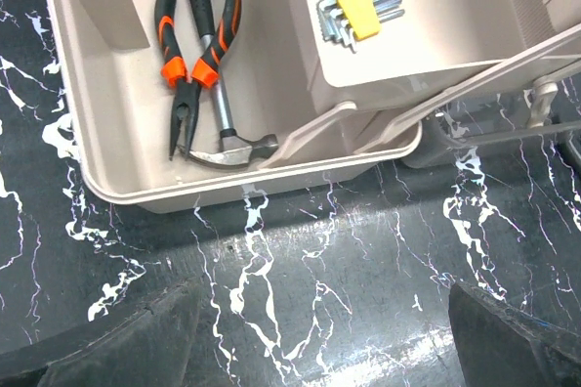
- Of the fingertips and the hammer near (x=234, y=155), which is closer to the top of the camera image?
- the hammer near (x=234, y=155)
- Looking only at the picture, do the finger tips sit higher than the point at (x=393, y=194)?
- no
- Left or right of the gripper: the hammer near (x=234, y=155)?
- left
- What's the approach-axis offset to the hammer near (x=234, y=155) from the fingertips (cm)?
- 20.3 cm
